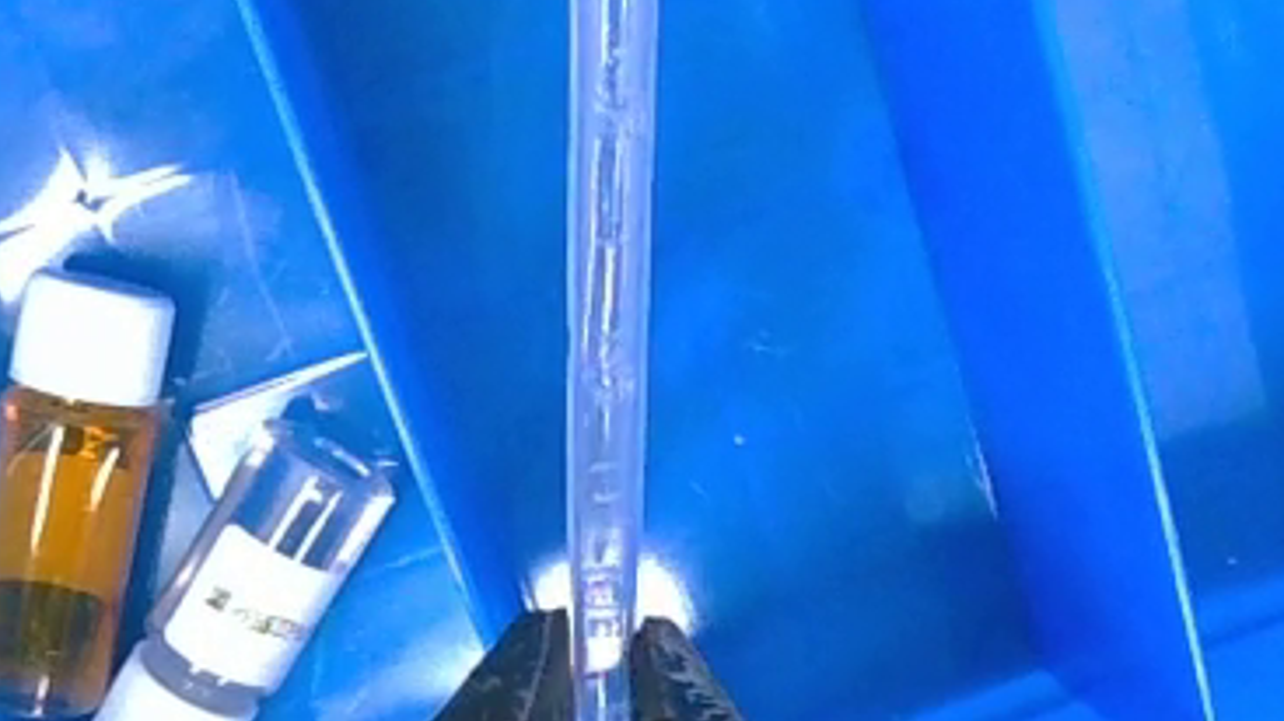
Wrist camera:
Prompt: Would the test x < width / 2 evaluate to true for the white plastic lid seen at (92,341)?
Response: yes

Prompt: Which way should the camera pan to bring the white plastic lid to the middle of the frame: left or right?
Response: left

